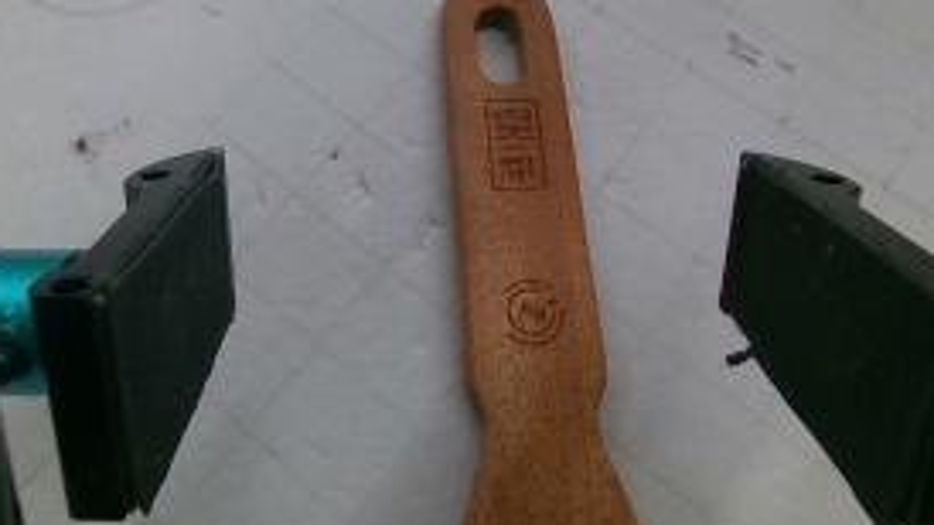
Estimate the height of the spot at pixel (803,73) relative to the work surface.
0.000 m.
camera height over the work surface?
0.139 m.
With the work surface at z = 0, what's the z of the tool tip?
0.034 m.
